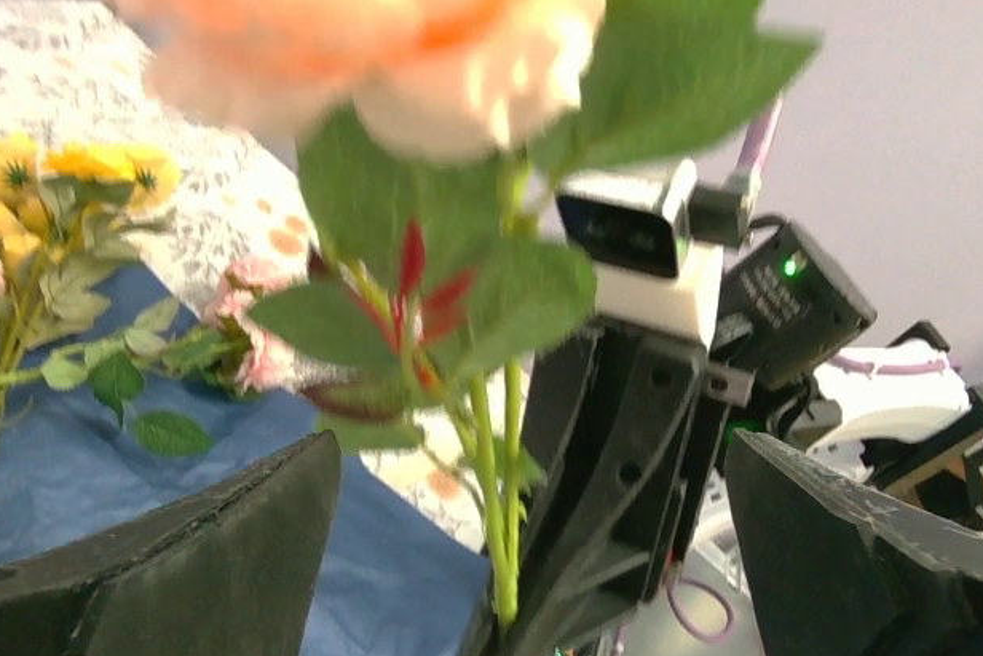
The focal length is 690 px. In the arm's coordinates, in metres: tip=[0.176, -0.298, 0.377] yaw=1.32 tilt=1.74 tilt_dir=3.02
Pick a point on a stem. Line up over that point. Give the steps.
Stem: pixel (506, 586)
Spot straight below the gripper: below the image
Offset right in the image ≈ 0.032 m
Offset up in the image ≈ 0.008 m
Image right, in the arm's axes = (cos(yaw), sin(yaw)) = (cos(1.32), sin(1.32)) = (0.248, 0.969)
Image up, in the arm's axes = (-sin(yaw), cos(yaw)) = (-0.969, 0.248)
Move = offset right × image right + offset up × image up = 0.032 × (0.248, 0.969) + 0.008 × (-0.969, 0.248) = (0.000, 0.033) m
New position = tip + move = (0.176, -0.298) + (0.000, 0.033) = (0.176, -0.265) m
Length of the move = √(0.000² + 0.033²) = 0.033 m
Already lined up (within 0.02 m)? 0.033 ≥ 0.02, so no
